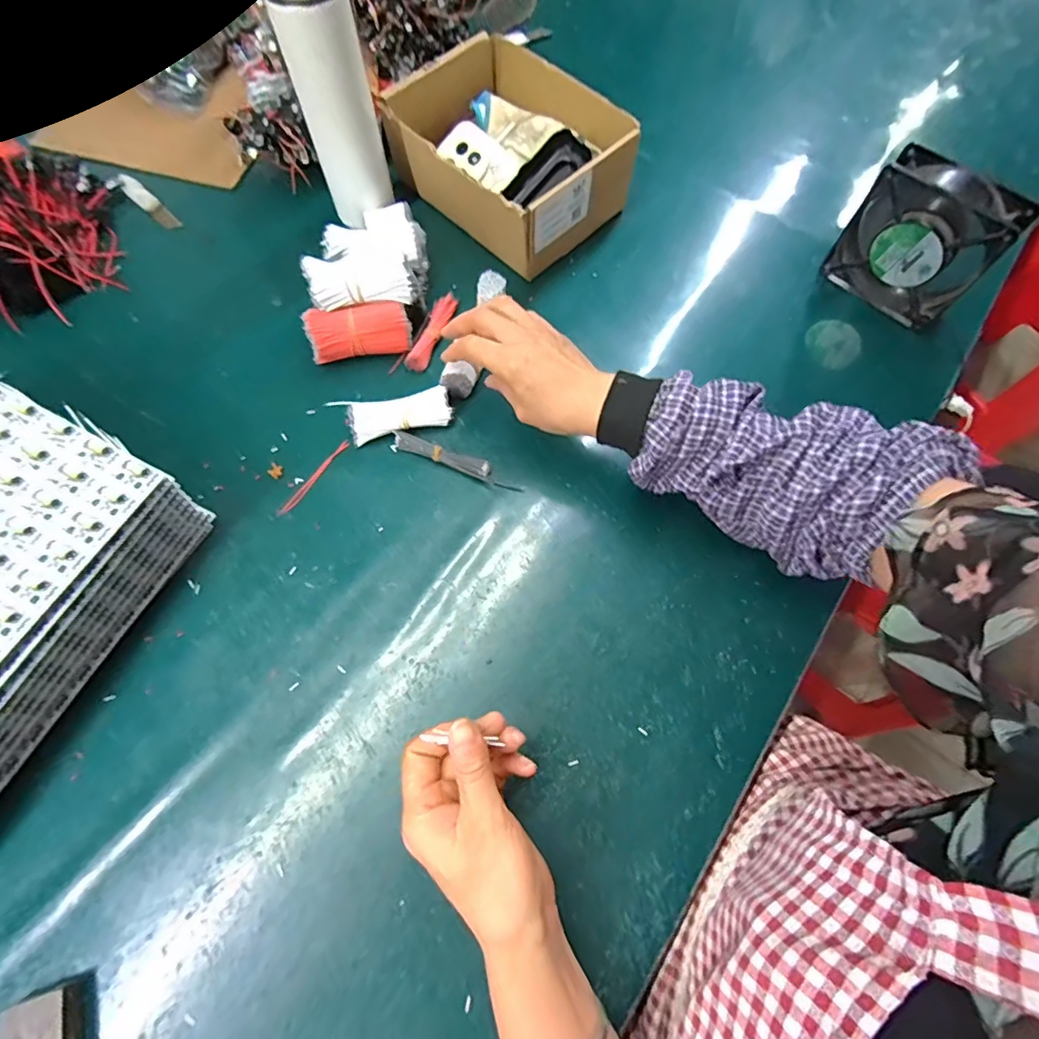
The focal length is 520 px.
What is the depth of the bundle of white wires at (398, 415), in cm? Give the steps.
Endpoints: (347, 424), (452, 407)
Physical size ~ 9.5 cm
Size in pixels = sqrt((452 - 347)**2 + (424 - 407)**2) = 106 px
Distance from the camera = focal length * physical size / size in pixels = 520 * 9.5 / 106 = 46.6 cm
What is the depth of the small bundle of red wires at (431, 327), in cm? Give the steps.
Endpoints: (451, 293), (411, 370)
Physical size ~ 8.5 cm
Size in pixels = sqrt((451 - 411)**2 + (370 - 293)**2) = 87 px
Distance from the camera = focal length * physical size / size in pixels = 520 * 8.5 / 87 = 50.8 cm
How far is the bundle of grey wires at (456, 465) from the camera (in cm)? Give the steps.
Endpoints: (393, 441), (521, 489)
Physical size ~ 12.0 cm
Size in pixels = sqrt((521 - 393)**2 + (489 - 441)**2) = 137 px
Distance from the camera = focal length * physical size / size in pixels = 520 * 12.0 / 137 = 45.5 cm
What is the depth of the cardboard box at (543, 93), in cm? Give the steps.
Endpoints: (417, 73), (607, 223)
Physical size ~ 25.6 cm
Size in pixels = sqrt((607 - 417)**2 + (223 - 73)**2) = 242 px
Distance from the camera = focal length * physical size / size in pixels = 520 * 25.6 / 242 = 55.0 cm
